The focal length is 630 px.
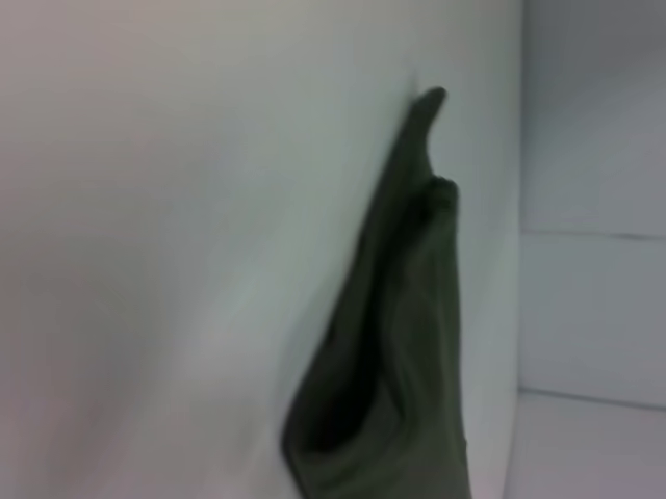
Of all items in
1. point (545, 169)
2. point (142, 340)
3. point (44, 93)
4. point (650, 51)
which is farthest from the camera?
point (545, 169)

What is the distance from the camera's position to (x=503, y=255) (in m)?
0.866

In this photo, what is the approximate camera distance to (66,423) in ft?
0.378

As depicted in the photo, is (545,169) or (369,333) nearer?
(369,333)

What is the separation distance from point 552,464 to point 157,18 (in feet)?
3.868

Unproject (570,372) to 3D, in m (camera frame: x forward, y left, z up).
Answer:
(1.211, -0.463, -0.226)

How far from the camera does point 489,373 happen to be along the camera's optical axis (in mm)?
781

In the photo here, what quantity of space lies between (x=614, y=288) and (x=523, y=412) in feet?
1.048

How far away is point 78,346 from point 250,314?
6.7 centimetres

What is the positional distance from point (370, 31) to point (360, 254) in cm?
9.7

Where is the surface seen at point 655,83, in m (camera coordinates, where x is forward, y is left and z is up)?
(0.889, -0.457, 0.237)

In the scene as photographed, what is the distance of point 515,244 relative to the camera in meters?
1.034

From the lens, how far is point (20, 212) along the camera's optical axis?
104mm

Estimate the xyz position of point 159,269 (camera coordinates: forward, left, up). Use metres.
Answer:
(0.139, 0.036, -0.004)

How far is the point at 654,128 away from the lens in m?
0.920

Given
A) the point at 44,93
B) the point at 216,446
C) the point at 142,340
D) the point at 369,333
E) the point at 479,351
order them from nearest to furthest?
the point at 44,93 → the point at 142,340 → the point at 216,446 → the point at 369,333 → the point at 479,351

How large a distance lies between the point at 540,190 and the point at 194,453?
0.969m

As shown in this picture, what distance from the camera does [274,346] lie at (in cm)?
19.5

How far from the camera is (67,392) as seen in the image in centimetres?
11.5

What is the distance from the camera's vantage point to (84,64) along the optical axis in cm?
11.6

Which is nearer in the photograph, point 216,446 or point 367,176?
point 216,446

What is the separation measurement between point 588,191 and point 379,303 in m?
0.840

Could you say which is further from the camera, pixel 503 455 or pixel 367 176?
pixel 503 455
